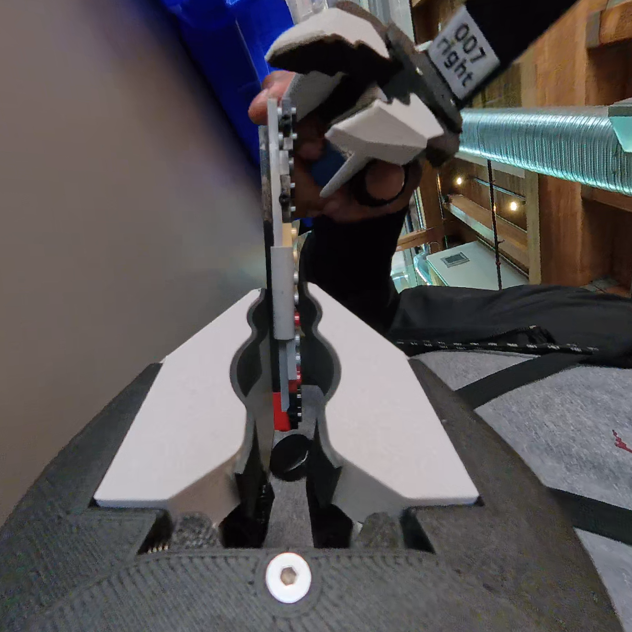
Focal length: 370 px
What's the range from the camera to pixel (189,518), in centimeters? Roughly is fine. 6 cm
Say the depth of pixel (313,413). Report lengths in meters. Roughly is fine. 0.28 m
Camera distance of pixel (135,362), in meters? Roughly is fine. 0.14 m
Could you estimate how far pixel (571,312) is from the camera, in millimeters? 321 mm
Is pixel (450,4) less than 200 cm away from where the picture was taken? nope
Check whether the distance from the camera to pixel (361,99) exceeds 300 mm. nope
